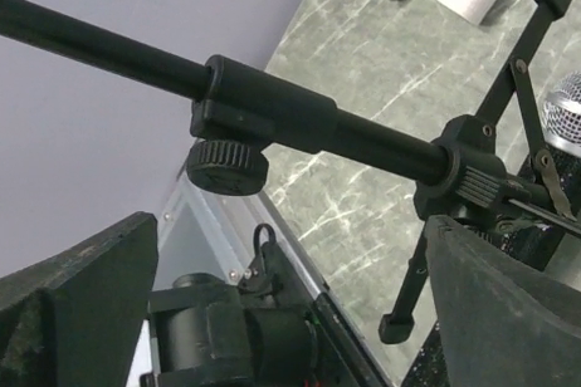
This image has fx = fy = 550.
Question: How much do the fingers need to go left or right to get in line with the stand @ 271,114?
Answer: Left 0.2 in.

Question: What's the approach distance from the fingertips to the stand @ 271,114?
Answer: 1.1 in.

